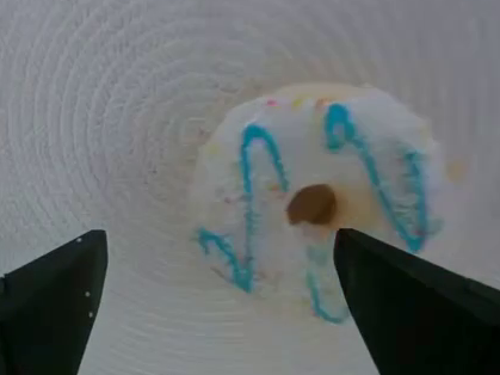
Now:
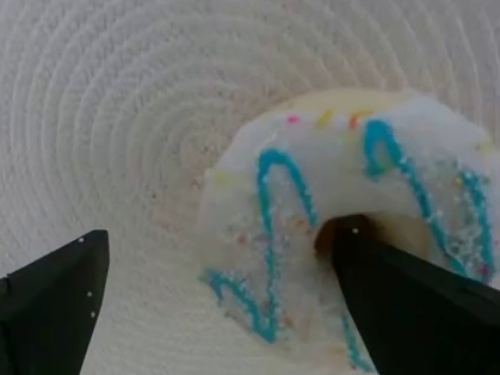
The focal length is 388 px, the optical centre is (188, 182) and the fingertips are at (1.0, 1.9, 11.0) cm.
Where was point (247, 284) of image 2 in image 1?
[230, 239]
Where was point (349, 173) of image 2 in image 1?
[314, 147]
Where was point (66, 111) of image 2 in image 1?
[84, 95]
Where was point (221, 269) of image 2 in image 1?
[208, 226]
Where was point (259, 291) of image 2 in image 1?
[239, 246]
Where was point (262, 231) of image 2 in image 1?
[243, 193]
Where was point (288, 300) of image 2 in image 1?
[262, 254]
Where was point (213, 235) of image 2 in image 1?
[202, 197]
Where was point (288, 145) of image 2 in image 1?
[266, 122]
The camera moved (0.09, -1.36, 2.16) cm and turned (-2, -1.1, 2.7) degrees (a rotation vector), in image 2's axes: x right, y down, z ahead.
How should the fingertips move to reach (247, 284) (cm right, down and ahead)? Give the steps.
In image 1: (230, 239)
Lens distortion: small
With the camera's turn undone = (230, 239) rotated by (2, 1.1, -2.7) degrees = (240, 223)
Parallax in y = 223 − 284 = -61 px
Pixels from centre = 223 − 182 = 41 px
Depth = (focal length × move down − pixels from centre × move ahead) ÷ parallax = (388 × (-1.36) − 41 × 2.16) ÷ (-61) = (-527.68 − 88.56) ÷ (-61) = -616.24 ÷ (-61) = 10.1 cm
Right of the camera = (x − centre x) × depth ÷ focal length = (247 − 188) × 10.1 ÷ 388 = 1.5 cm
Down from the camera = (y − centre y) × depth ÷ focal length = (284 − 182) × 10.1 ÷ 388 = 2.7 cm
Offset = (right, down, depth) − fingertips = (1.5, 2.7, 10.1) − (1.0, 1.9, 11.0) = (0.5, 0.8, -0.9) cm
Between the fingers? yes
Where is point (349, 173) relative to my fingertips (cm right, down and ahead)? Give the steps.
In image 1: (314, 147)
Lens distortion: small
With the camera's turn undone = (314, 147) rotated by (2, 1.1, -2.7) degrees = (321, 127)
Parallax in y = 127 − 173 = -46 px
Pixels from centre = 127 − 182 = -55 px
Depth = (focal length × move down − pixels from centre × move ahead) ÷ parallax = (388 × (-1.36) − (-55) × 2.16) ÷ (-46) = (-527.68 − (-118.8)) ÷ (-46) = -408.88 ÷ (-46) = 8.9 cm
Right of the camera = (x − centre x) × depth ÷ focal length = (349 − 188) × 8.9 ÷ 388 = 3.7 cm
Down from the camera = (y − centre y) × depth ÷ focal length = (173 − 182) × 8.9 ÷ 388 = -0.2 cm
Offset = (right, down, depth) − fingertips = (3.7, -0.2, 8.9) − (1.0, 1.9, 11.0) = (2.7, -2.1, -2.1) cm
Between the fingers? no
